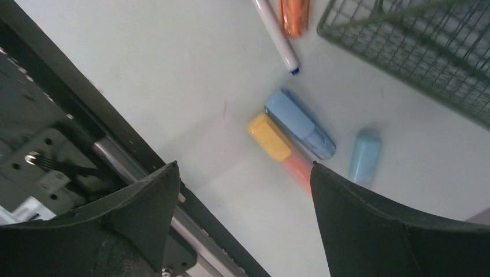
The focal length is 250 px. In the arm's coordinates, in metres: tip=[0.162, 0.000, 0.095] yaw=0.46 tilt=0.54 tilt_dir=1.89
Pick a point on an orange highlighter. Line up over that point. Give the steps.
Orange highlighter: at (264, 130)
Where the gripper would land: (236, 123)
Gap right in the picture ~ 0.023 m
Gap up in the picture ~ -0.003 m
Picture right, in the arm's axes = (cos(yaw), sin(yaw)) = (cos(0.46), sin(0.46)) = (0.896, 0.444)
Picture up, in the arm's axes = (-sin(yaw), cos(yaw)) = (-0.444, 0.896)
Move = gap right * picture right + gap up * picture up = 0.023 * (0.896, 0.444) + (-0.003) * (-0.444, 0.896) = (0.022, 0.008) m
Target = tip + move = (0.162, 0.000) + (0.022, 0.008) = (0.184, 0.008) m
Length of the move = sqrt(0.022**2 + 0.008**2) = 0.023 m
Lined up before moving (within 0.02 m)? 0.023 >= 0.02, so no
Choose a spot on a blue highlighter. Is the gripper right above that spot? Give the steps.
Blue highlighter: at (286, 111)
Where the gripper would land: (236, 123)
Gap right in the picture ~ 0.044 m
Gap up in the picture ~ 0.014 m
Picture right, in the arm's axes = (cos(yaw), sin(yaw)) = (cos(0.46), sin(0.46)) = (0.896, 0.444)
Picture up, in the arm's axes = (-sin(yaw), cos(yaw)) = (-0.444, 0.896)
Move = gap right * picture right + gap up * picture up = 0.044 * (0.896, 0.444) + 0.014 * (-0.444, 0.896) = (0.033, 0.032) m
Target = tip + move = (0.162, 0.000) + (0.033, 0.032) = (0.195, 0.032) m
Length of the move = sqrt(0.033**2 + 0.032**2) = 0.046 m
Lined up (within 0.02 m)? 0.046 >= 0.02, so no
